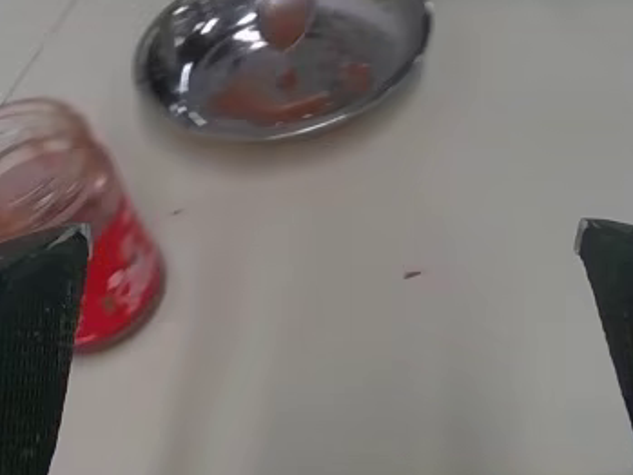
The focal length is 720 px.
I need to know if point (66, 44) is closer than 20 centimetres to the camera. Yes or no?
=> No.
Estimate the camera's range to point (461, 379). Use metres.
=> 0.232 metres.
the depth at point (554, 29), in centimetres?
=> 33.7 centimetres.
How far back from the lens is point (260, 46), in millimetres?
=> 356 millimetres.
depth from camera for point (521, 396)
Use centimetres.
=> 22.6 centimetres.
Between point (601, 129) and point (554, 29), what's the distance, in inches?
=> 2.8 inches.
